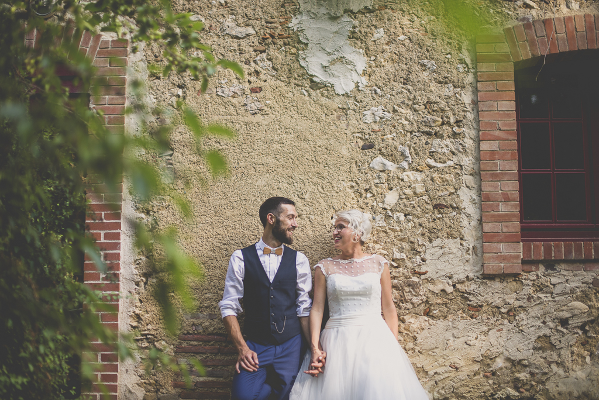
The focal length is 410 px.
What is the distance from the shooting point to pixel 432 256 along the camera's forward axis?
3.29m

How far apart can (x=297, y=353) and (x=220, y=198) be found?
4.50ft

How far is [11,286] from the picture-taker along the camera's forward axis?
123 cm

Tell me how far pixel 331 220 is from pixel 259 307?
924mm

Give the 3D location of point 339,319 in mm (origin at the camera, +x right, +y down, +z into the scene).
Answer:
(299, 893, 3031)

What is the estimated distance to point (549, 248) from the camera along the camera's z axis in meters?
3.23

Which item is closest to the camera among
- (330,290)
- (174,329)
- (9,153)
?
(174,329)

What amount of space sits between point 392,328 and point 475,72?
2211 millimetres

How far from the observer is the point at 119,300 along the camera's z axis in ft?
10.8

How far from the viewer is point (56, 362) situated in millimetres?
2725

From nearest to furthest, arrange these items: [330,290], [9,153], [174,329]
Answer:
1. [174,329]
2. [9,153]
3. [330,290]

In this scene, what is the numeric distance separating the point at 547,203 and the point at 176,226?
10.4ft

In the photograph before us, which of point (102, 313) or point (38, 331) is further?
point (102, 313)

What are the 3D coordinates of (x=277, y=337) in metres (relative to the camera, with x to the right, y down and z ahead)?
(-0.16, 0.98, 2.89)

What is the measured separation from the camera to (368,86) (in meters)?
3.44

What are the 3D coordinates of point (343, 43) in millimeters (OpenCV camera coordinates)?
(377, -1334, 3461)

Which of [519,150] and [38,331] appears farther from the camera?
[519,150]

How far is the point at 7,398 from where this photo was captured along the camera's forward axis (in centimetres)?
182

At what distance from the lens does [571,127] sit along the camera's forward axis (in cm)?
355

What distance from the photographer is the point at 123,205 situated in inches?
133

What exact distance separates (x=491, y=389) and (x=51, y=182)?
371cm

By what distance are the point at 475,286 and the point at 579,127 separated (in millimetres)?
1714

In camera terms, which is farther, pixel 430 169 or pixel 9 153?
pixel 430 169
